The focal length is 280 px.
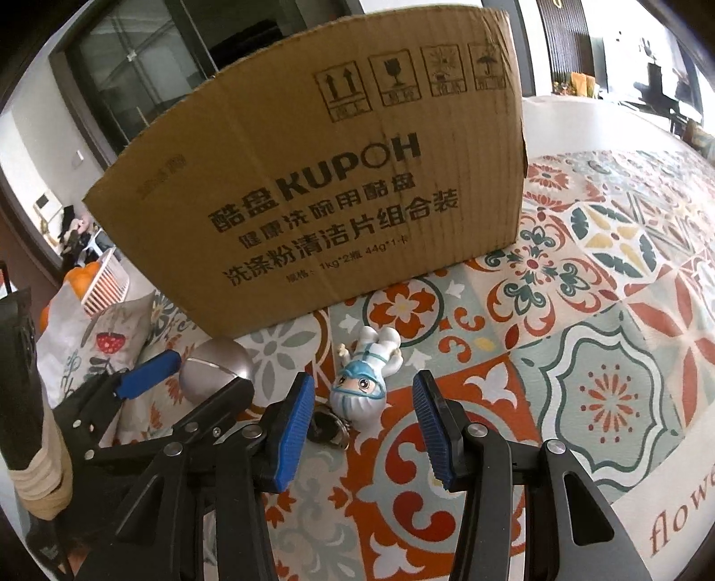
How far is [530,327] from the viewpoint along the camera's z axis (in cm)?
13.1

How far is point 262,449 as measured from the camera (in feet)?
0.234

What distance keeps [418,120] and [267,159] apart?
6.7cm

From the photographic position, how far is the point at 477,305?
0.151 metres

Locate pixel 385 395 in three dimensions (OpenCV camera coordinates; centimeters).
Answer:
(1.1, 4.1, 12.5)

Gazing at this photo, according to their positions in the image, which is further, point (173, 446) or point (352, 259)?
point (352, 259)

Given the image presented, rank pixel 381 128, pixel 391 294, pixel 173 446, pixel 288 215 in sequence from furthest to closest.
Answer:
pixel 391 294 > pixel 288 215 > pixel 381 128 > pixel 173 446

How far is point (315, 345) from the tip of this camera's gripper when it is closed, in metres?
0.053

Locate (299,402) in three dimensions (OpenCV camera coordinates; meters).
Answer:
(-0.023, 0.034, 0.094)

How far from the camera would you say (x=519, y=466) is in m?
0.062

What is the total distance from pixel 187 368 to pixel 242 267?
0.083 metres

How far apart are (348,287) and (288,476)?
121 mm

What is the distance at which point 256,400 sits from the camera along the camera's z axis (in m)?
0.158

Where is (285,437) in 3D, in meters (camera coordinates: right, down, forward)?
(-0.023, 0.039, 0.075)

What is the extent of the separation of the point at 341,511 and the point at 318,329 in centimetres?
11.2

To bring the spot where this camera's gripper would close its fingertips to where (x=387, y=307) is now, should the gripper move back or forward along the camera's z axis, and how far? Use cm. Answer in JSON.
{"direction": "forward", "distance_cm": 4.2}

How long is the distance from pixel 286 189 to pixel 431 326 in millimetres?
105

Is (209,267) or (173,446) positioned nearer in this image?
(173,446)

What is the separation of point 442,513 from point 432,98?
17.9 cm

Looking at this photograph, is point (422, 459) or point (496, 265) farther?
point (496, 265)

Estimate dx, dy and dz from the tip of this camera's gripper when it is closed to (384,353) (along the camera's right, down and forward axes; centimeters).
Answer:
(1.0, -1.4, 0.6)

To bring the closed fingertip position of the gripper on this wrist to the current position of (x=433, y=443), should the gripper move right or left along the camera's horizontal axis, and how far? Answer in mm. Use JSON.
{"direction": "right", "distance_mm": 23}

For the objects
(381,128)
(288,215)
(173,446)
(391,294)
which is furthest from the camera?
(391,294)

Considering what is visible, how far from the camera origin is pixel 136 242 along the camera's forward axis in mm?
111

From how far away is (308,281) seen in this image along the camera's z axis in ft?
0.528

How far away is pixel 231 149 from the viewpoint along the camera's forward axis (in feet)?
0.303

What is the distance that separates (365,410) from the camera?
115 millimetres
